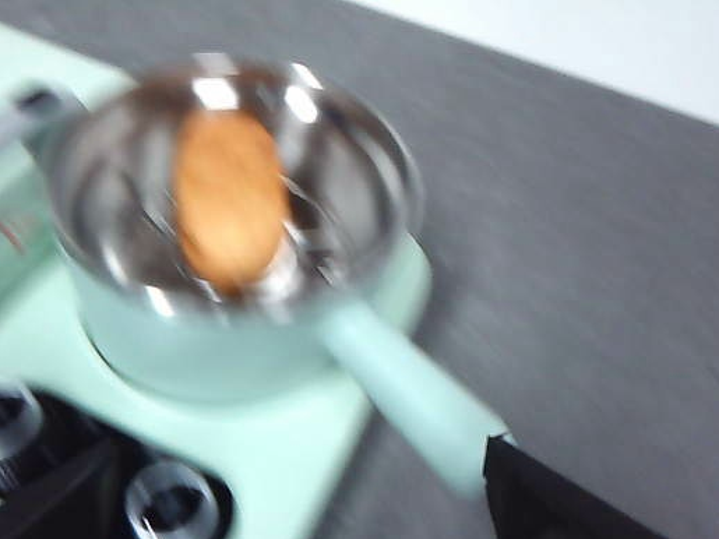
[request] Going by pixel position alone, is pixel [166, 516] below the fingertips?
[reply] Yes.
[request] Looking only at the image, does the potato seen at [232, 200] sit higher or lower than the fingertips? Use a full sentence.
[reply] The potato seen at [232, 200] is higher in the image.
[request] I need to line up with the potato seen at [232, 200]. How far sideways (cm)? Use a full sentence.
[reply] Measured left/right from the fingertips, the potato seen at [232, 200] sits 2.9 centimetres left.
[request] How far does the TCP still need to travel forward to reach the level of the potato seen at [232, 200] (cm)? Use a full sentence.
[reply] The forward offset of the potato seen at [232, 200] from the gripper's fingertips along the approach axis is 15.9 centimetres.
